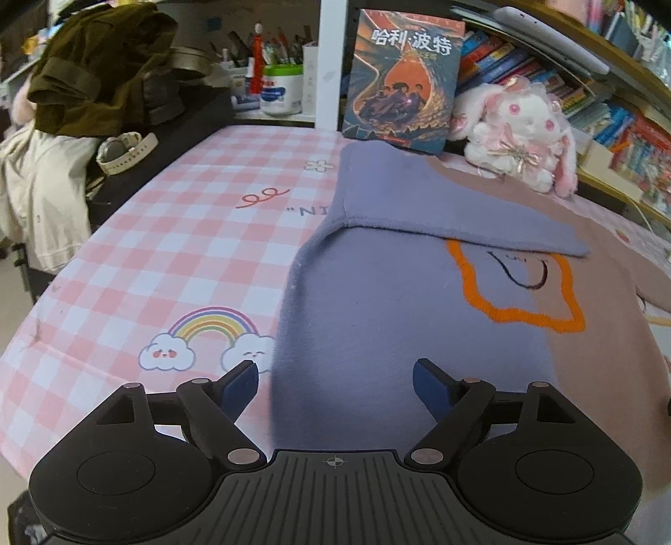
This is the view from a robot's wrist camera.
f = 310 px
Please tell me whether the pot @ [280, 90] or the pink checked cloth @ [167, 234] is farther from the camera. Answer in a sentence. Answer: Of the pot @ [280, 90] and the pink checked cloth @ [167, 234], the camera is farther from the pot.
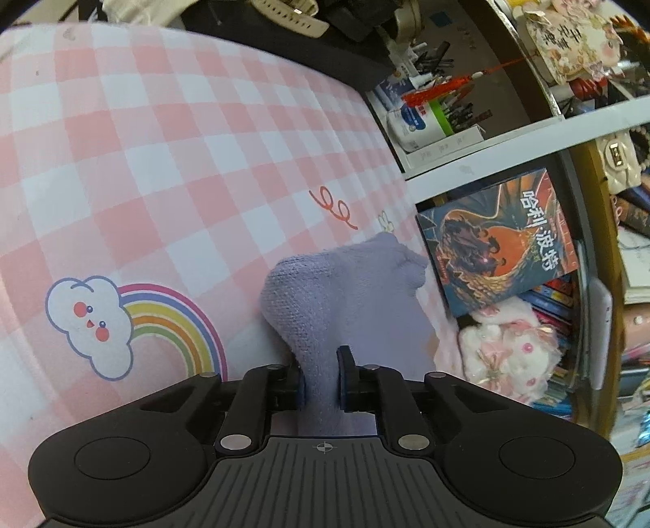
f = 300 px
Please tell me whether the white holder @ [414, 126] or the spot at [83, 382] is farther from the camera. Answer in a sentence. Answer: Of the white holder @ [414, 126] and the spot at [83, 382], the camera is farther from the white holder @ [414, 126].
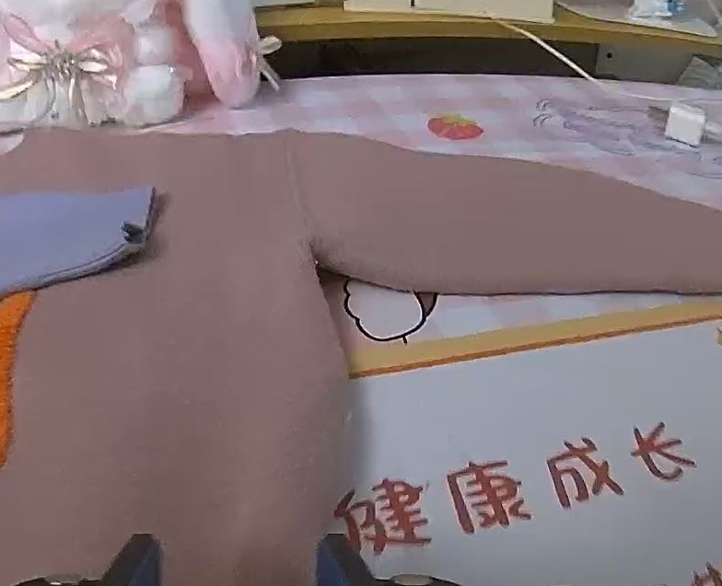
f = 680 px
Please tell me whether the spot at [553, 44] or the white plush bunny @ [81, 32] is farther from the camera. Answer in a sentence. Answer: Of the spot at [553, 44] and the white plush bunny @ [81, 32], the camera is farther from the spot at [553, 44].
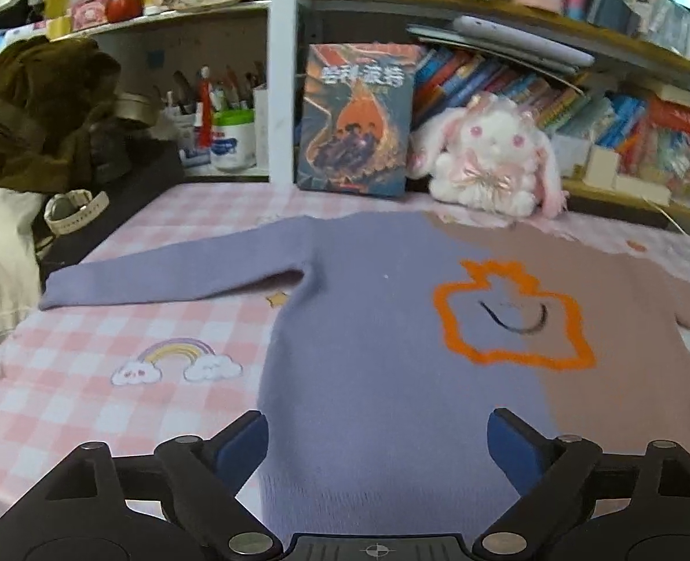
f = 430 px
Please tell me whether the chair @ [30, 115] or the spot at [493, 338] is farther from the camera. Answer in a sentence. Answer: Of the chair @ [30, 115] and the spot at [493, 338], the camera is farther from the chair @ [30, 115].
